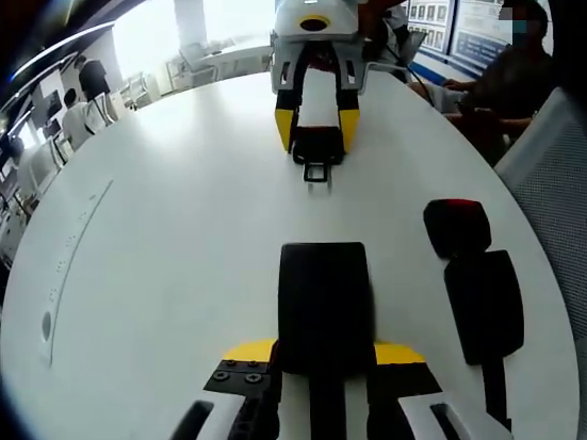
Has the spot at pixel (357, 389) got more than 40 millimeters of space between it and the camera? yes
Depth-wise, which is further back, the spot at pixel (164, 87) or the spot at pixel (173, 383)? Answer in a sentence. Of the spot at pixel (164, 87) and the spot at pixel (173, 383), the camera is farther from the spot at pixel (164, 87).
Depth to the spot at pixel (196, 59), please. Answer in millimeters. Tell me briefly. The depth of the spot at pixel (196, 59) is 1551 millimeters.
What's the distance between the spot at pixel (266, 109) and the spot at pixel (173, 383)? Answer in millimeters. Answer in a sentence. In the real scene, the spot at pixel (266, 109) and the spot at pixel (173, 383) are separated by 377 millimeters, point to point.
